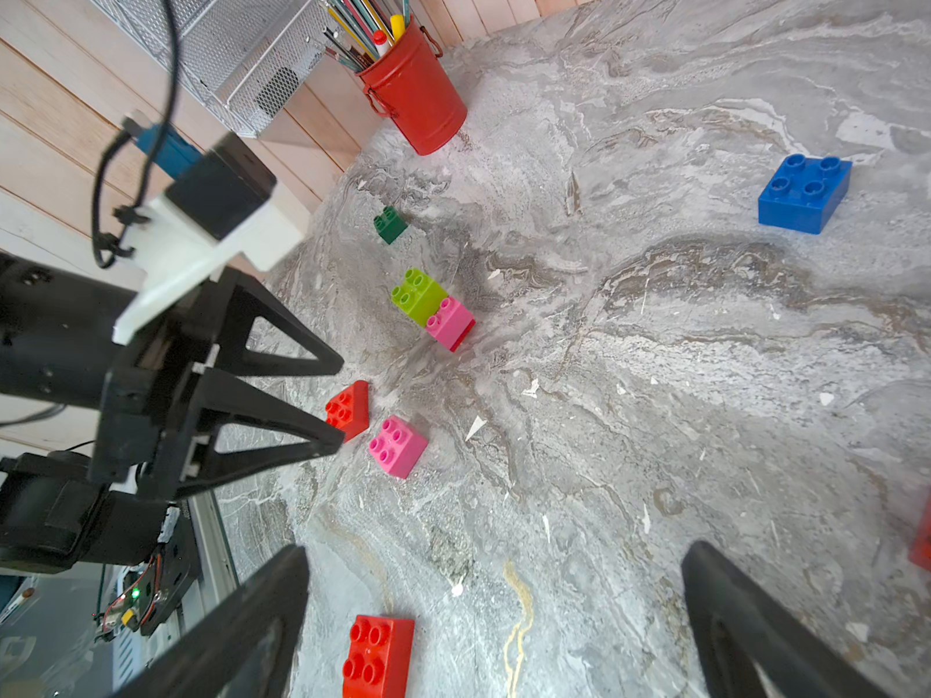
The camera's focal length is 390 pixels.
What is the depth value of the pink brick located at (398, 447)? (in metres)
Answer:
The camera is 0.292 m from the pink brick located at (398, 447).
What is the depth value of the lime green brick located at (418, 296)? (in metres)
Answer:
The camera is 0.298 m from the lime green brick located at (418, 296).
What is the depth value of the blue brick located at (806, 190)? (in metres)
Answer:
The camera is 0.214 m from the blue brick located at (806, 190).
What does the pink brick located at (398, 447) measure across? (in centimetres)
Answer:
3.6 cm or so.
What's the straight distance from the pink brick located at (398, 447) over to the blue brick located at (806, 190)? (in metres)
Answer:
Just about 0.297 m.
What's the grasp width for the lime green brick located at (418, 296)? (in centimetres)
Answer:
Somewhere near 3.5 cm.
